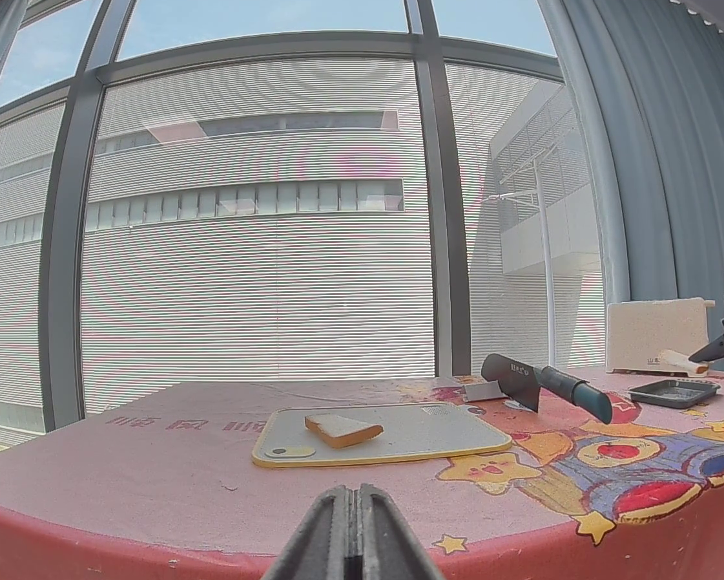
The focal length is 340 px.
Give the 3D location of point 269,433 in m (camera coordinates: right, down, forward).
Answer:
(-0.101, 0.157, 0.340)

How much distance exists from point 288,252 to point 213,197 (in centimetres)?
37.7

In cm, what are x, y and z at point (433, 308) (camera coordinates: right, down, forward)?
(26.1, 6.4, 121.4)

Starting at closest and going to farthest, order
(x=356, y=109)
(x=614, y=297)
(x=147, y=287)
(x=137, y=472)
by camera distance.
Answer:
(x=137, y=472), (x=614, y=297), (x=147, y=287), (x=356, y=109)

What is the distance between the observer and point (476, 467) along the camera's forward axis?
0.26 m

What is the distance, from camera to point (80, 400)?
3.535ft

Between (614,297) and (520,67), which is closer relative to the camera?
(614,297)

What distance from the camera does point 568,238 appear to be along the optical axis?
1273 millimetres

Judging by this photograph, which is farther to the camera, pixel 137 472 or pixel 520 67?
pixel 520 67

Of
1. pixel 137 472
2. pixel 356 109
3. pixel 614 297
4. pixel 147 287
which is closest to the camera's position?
pixel 137 472

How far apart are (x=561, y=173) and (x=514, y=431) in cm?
135.2

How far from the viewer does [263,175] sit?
1.24m

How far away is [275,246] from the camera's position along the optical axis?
122.0 centimetres

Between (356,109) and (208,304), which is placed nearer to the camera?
(208,304)

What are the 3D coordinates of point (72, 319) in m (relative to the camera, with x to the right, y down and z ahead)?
(-1.167, 0.096, 1.077)

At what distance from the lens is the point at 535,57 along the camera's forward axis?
129.4 centimetres

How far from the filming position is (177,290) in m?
1.18

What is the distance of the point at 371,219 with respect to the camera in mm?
1252

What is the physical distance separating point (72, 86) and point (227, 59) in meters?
0.71

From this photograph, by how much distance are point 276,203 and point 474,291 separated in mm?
807

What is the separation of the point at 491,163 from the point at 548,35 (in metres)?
0.87

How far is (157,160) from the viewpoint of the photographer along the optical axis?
1218 mm

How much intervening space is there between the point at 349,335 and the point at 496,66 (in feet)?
4.42
